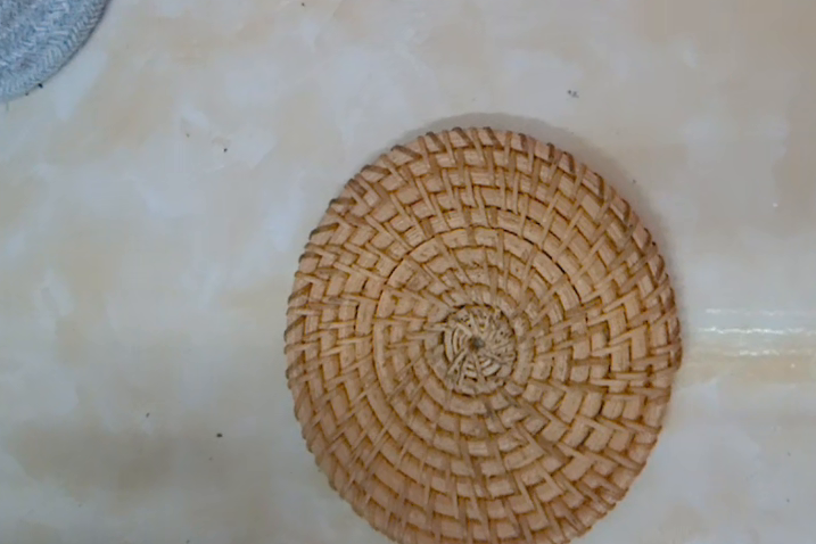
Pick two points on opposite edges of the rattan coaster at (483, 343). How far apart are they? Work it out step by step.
Real span ≈ 10.6 cm
Edges: (293, 292), (668, 398)
Span in the image = sqrt((668 - 293)^2 + (398 - 292)^2) = 390 px
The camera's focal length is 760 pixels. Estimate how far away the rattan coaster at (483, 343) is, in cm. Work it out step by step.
Depth = focal length * real span / span in the image = 760 * 10.6 / 390 = 20.7 cm
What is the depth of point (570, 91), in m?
0.210
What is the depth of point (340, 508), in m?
0.213
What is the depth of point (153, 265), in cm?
23.0
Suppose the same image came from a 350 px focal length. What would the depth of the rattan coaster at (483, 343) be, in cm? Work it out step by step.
Depth = focal length * real span / span in the image = 350 * 10.6 / 390 = 9.5 cm
